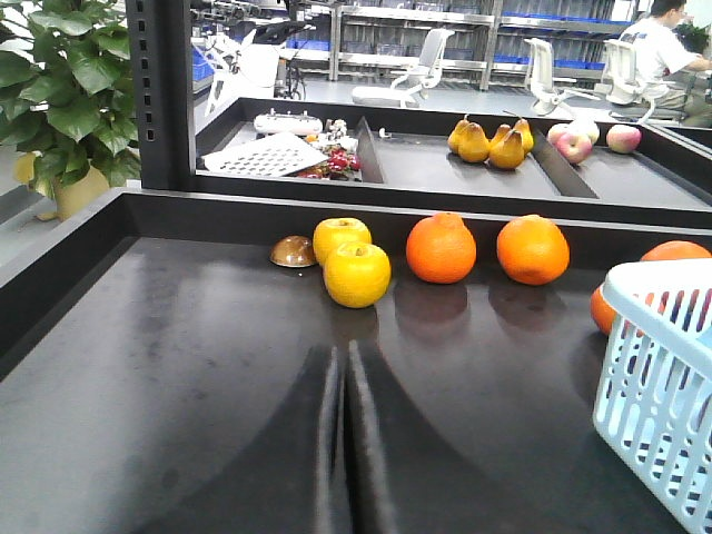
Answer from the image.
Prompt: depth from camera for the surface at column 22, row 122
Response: About 2.08 m.

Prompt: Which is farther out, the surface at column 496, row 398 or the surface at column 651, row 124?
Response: The surface at column 651, row 124 is farther.

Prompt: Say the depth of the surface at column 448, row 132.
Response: Looks like 1.58 m.

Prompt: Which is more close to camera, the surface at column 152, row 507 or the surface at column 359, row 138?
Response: The surface at column 152, row 507 is nearer the lens.

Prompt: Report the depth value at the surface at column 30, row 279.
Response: Roughly 0.58 m from the viewpoint.

